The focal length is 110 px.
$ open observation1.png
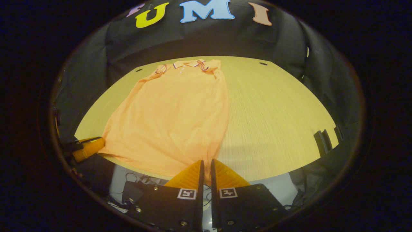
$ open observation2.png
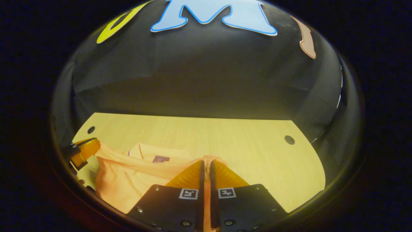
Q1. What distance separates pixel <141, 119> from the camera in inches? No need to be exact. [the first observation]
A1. 9 inches.

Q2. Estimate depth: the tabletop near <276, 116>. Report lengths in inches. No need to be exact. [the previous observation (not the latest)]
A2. 8 inches.

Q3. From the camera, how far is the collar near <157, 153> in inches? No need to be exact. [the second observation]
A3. 9 inches.

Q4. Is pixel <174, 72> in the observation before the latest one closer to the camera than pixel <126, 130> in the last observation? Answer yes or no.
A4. No.

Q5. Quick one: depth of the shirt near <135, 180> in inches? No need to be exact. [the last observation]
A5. 6 inches.

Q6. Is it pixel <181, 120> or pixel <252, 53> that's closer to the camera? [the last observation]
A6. Pixel <252, 53>.

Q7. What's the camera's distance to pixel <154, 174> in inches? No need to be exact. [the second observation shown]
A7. 7 inches.

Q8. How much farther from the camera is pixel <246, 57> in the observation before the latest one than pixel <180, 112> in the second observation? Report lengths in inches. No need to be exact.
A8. 8 inches.

